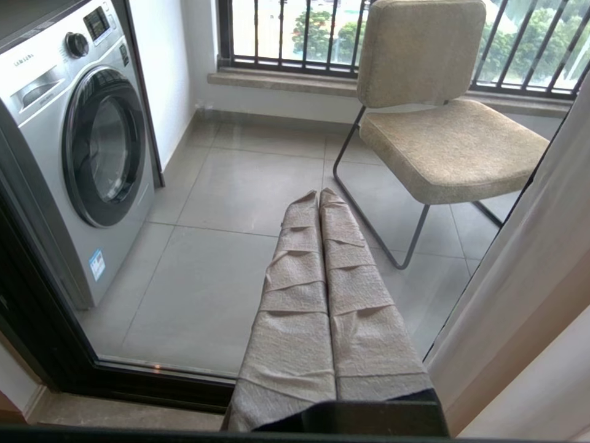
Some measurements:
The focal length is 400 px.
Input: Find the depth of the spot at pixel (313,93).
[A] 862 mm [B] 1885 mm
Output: B
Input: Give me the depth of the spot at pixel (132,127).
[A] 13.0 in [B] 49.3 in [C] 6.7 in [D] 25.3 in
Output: B
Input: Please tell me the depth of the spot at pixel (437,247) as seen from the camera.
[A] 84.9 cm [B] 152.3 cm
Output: B
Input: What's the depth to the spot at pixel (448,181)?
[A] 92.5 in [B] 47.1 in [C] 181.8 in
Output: B
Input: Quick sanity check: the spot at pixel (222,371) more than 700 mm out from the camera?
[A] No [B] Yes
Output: B
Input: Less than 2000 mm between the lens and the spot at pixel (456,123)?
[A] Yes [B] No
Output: A
